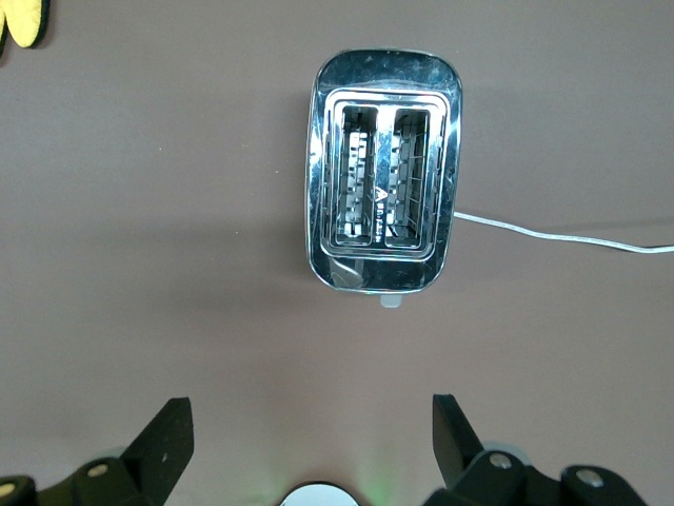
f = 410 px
What's the z-distance of the spot at [509, 56] from the camera, in centimetres? Just the number.
55.3
Which is the more faraway one, the spot at [114, 444] or the spot at [358, 175]?
spot at [114, 444]
what is distance of the spot at [588, 370] to the camera
(in centimetres) Just the number.
64.7
depth of the spot at [96, 425]
(in centimetres) Just the number.
69.4
What's the z-distance of the spot at [47, 290] from the camera, in centimetres? Just the number.
64.4
How far away from the viewer does the spot at [562, 426] sit, in centimetres? Just the number.
66.9
From the spot at [588, 370], how far is the spot at [114, 444], in centimetres? Just the number.
80.5
